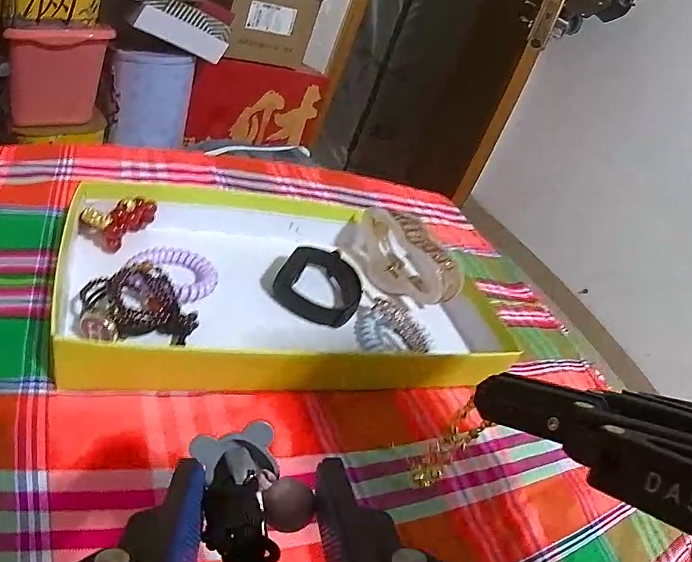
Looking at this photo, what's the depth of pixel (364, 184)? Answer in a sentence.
The camera is separated from pixel (364, 184) by 51.6 cm.

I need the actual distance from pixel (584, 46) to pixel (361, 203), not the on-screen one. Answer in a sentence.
distance from pixel (584, 46) to pixel (361, 203) is roughly 180.9 cm

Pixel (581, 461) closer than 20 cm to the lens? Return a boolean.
True

